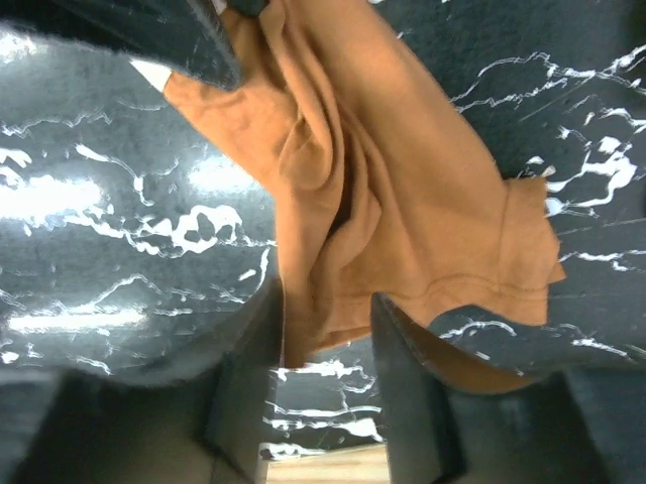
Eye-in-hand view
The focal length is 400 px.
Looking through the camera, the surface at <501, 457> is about 44mm away.
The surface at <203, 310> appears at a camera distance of 240mm.
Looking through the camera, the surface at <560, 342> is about 211mm away.
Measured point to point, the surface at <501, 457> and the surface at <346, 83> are 153mm apart.
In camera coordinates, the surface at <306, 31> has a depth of 164mm.
